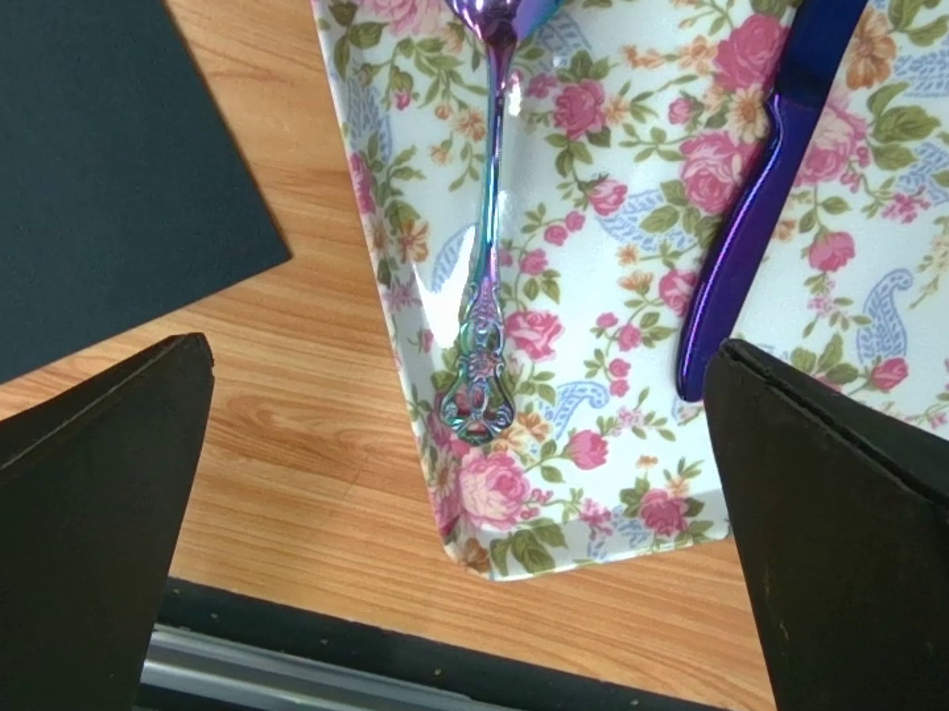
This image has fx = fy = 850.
If you counted objects on each side of the photo's vertical midline, which side's count, right or left, would include the knife near x=801, y=100? -> right
Which way should the wrist shift in the image, right or left, to go from hovering above the iridescent spoon near x=490, y=140 to hovering above the knife near x=801, y=100? -> right
